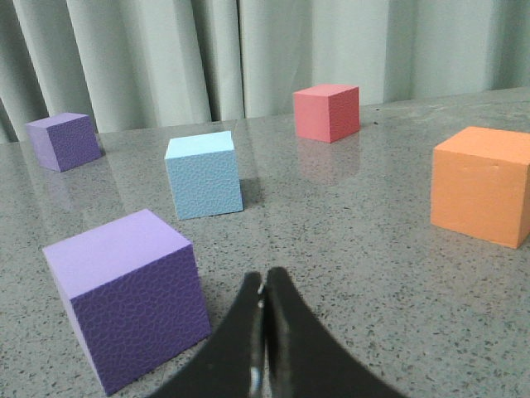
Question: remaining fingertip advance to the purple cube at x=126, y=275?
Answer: 6.6 centimeters.

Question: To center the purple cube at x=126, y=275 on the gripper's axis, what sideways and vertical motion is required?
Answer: Left by 6.7 centimeters, down by 3.4 centimeters.

